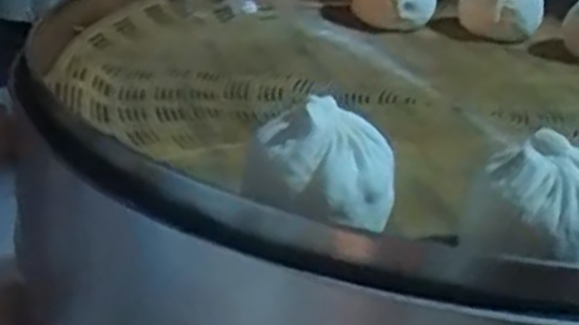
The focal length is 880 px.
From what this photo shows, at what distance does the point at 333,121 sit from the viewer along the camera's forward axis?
0.341 m

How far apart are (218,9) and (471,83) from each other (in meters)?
0.197

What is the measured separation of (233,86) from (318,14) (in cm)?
17.3

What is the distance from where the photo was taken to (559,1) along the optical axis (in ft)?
2.324

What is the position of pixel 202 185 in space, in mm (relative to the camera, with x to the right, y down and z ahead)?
(-33, 9, 328)

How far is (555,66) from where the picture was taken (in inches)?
24.56

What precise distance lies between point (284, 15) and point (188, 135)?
0.747 feet

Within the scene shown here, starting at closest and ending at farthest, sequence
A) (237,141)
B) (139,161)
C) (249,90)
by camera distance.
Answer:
(139,161), (237,141), (249,90)

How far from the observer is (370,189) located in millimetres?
334

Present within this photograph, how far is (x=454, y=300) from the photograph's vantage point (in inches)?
11.54

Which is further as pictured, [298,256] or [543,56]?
[543,56]

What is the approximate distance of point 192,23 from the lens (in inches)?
25.00

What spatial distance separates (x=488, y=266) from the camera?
29.3 cm

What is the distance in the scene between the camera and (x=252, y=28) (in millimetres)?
635

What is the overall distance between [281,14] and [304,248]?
385 mm

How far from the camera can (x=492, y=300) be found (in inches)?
11.42

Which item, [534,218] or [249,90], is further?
[249,90]

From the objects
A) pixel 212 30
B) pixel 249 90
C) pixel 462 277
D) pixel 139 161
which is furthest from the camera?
pixel 212 30

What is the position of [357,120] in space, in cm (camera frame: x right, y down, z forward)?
(2.7, -1.7, 34.8)

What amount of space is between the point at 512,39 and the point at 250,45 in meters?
0.198

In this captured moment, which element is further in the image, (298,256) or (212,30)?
(212,30)

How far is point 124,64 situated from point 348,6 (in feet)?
0.712

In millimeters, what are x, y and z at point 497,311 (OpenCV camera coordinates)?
(68, 49, 289)
